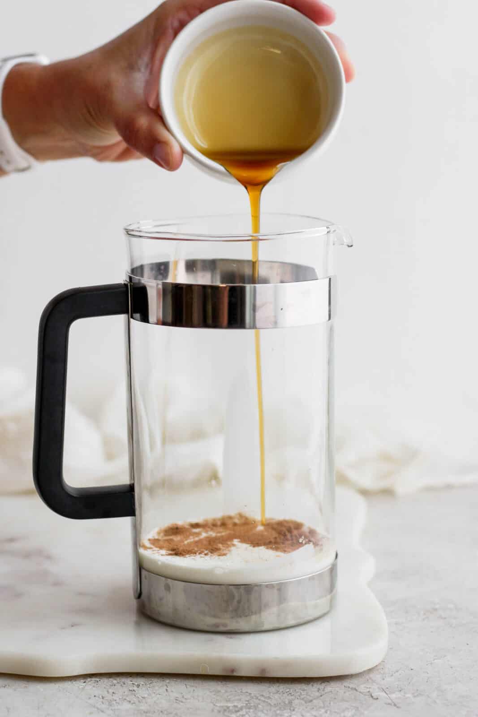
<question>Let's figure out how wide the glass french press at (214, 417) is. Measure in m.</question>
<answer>0.146</answer>
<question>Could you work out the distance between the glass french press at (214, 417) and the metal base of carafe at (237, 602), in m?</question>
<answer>0.094</answer>
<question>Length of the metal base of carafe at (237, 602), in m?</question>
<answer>0.094</answer>
